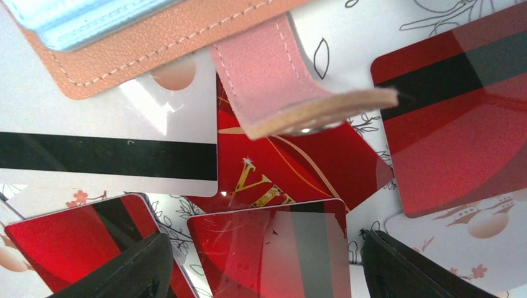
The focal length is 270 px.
Operator: How should the TCP move, along its own three axes, to reach the red black-striped card at x=456, y=124, in millimeters? Just the number. Positive means right and up and forward.
Robot: (53, 46, 2)
Operator: Specify the displacement of the fingertips to the tan cover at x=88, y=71, resolved along the gripper's left-right, up-down and forward-back axes. Use millimeters. Just the number. Positive means right and up and forward.
Robot: (-48, 61, -1)
